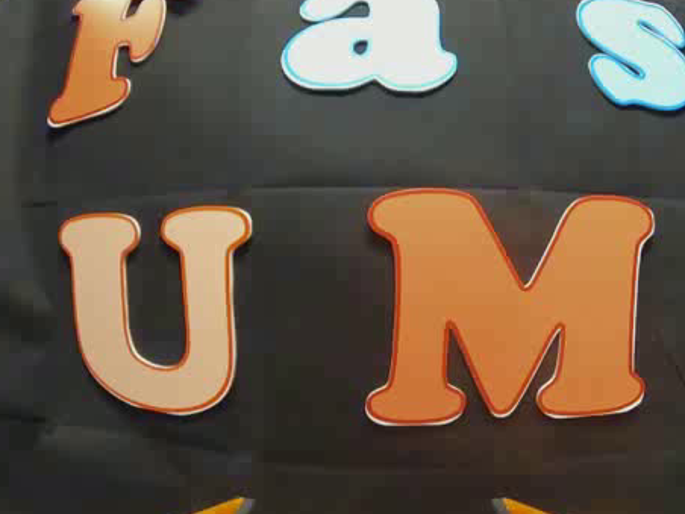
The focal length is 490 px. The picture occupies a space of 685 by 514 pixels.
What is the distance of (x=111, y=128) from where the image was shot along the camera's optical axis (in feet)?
2.096

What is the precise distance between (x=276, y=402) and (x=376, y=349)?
15.3 centimetres

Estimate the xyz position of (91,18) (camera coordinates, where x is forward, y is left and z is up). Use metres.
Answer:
(0.667, 0.441, 0.473)

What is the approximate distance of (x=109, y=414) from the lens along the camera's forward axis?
642mm

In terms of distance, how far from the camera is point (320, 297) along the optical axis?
59.3 centimetres

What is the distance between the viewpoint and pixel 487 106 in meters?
0.591

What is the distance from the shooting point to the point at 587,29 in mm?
582

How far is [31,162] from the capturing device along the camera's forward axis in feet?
2.142

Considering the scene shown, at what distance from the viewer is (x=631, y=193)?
55.8cm

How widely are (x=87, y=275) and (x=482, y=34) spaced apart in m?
0.685

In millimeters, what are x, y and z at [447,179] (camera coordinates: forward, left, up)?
(586, -130, 110)

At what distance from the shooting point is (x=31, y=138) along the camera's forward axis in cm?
65.8

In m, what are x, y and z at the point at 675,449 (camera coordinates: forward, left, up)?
(0.515, -0.468, -0.305)

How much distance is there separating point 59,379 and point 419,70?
0.743m

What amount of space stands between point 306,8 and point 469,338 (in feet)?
1.887

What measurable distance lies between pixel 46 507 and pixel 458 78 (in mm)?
1000

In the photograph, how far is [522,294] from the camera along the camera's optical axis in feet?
1.838

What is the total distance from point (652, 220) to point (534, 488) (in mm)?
443
